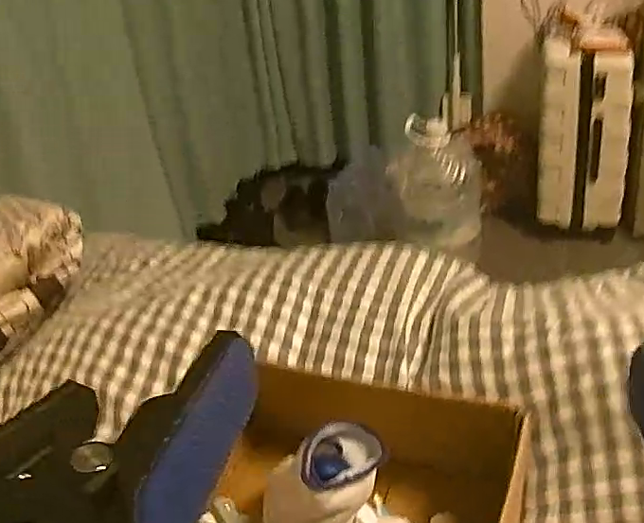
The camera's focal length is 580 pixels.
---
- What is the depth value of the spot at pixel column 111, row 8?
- 1.43 m
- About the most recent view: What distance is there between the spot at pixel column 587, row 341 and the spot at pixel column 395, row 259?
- 0.26 m
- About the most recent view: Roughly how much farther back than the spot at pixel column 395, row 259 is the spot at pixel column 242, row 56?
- 1.59 m
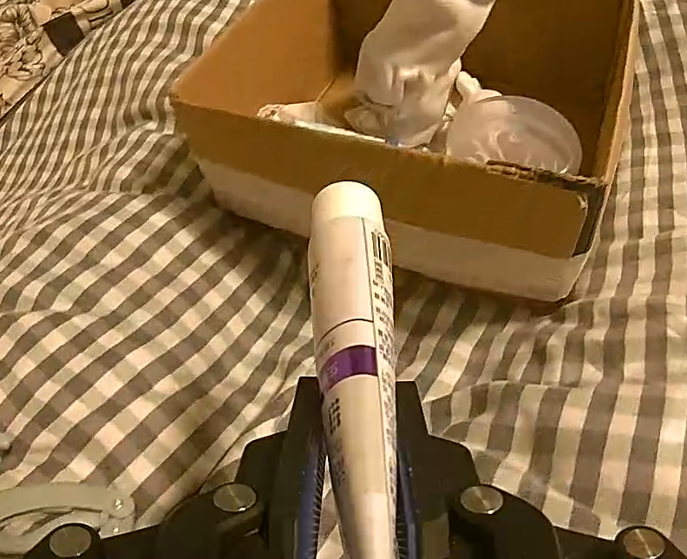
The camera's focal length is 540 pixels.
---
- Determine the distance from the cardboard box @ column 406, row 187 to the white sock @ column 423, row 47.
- 0.10 m
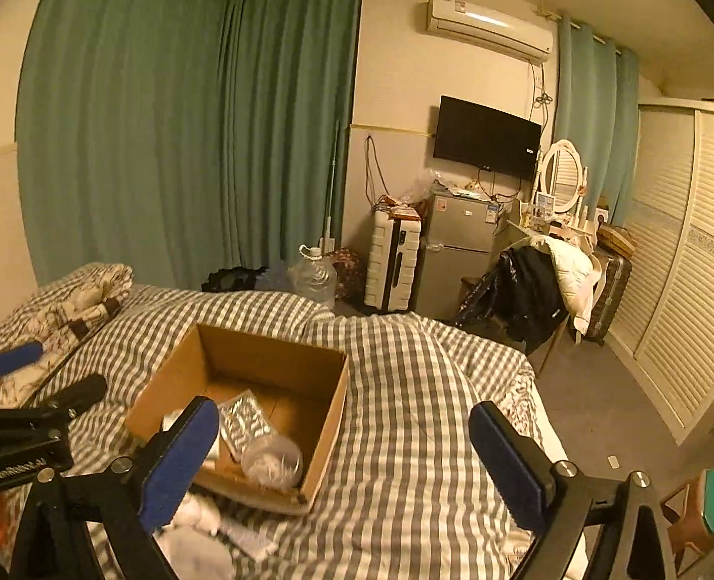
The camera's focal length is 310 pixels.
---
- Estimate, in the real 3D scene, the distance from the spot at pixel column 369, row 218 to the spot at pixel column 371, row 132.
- 0.60 m
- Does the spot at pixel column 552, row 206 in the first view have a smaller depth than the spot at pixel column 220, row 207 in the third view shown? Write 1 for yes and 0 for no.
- 1
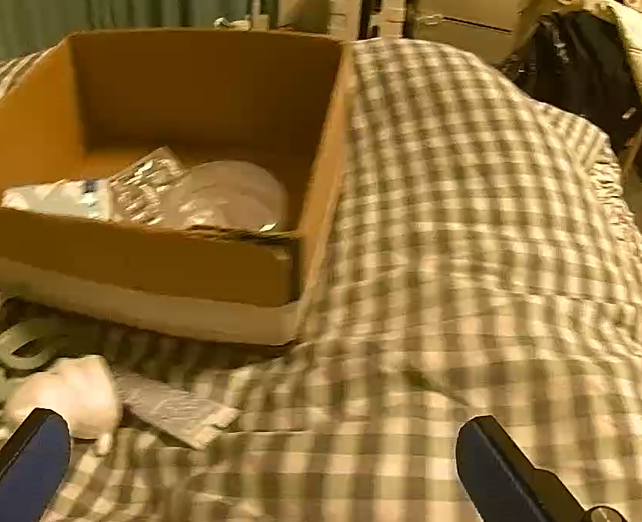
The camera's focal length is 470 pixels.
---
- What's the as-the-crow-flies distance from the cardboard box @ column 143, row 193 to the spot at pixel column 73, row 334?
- 0.12 m
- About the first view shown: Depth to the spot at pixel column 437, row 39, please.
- 2.03 m
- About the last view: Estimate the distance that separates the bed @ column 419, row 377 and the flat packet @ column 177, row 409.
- 0.12 m
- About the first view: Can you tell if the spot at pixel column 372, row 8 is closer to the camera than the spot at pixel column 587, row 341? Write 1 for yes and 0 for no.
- 0
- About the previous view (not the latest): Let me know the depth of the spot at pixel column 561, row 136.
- 1.67 m
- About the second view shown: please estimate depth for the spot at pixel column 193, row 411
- 0.23 m
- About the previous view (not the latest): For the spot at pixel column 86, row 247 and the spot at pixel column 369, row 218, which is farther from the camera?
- the spot at pixel column 369, row 218
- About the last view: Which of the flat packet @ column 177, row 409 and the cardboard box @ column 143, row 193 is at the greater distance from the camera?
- the cardboard box
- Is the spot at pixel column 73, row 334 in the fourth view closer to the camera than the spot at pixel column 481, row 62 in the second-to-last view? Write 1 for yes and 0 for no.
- 1
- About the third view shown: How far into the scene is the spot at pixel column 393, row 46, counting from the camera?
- 1.63 m
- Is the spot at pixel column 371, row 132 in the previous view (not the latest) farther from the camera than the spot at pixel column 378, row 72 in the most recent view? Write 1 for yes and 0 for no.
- 1
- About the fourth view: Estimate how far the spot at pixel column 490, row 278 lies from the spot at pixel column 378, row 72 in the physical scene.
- 0.21 m
